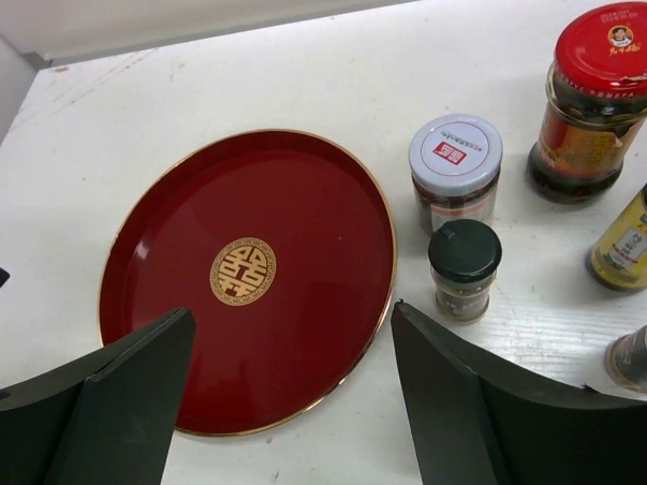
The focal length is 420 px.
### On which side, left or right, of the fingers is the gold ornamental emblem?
left

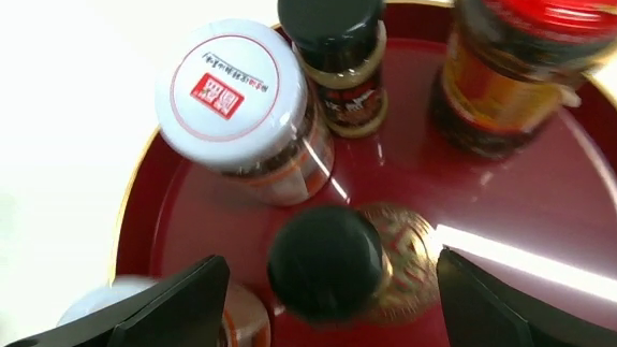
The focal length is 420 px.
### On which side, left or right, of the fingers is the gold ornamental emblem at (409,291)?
right

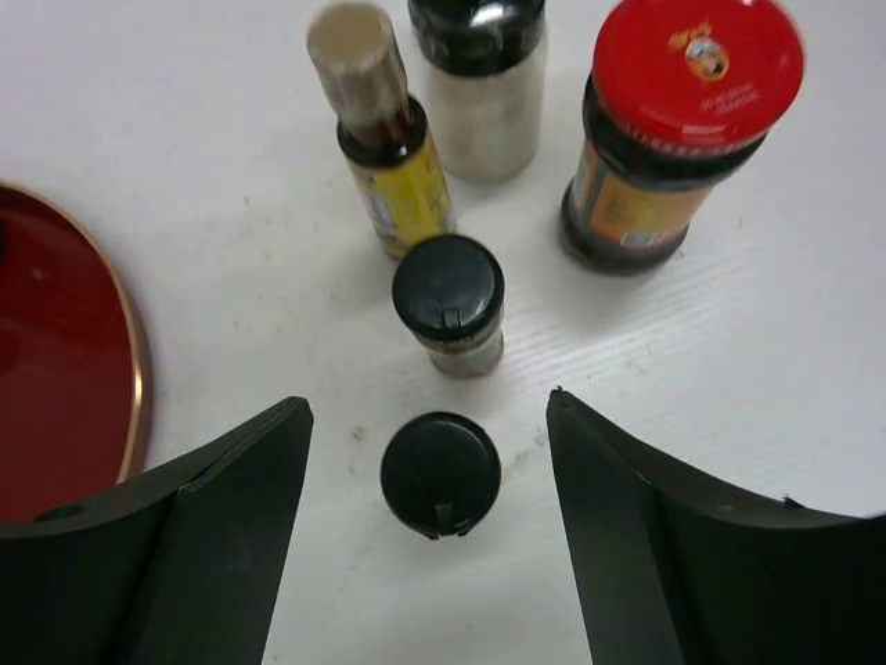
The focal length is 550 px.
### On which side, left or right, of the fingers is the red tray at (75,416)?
left

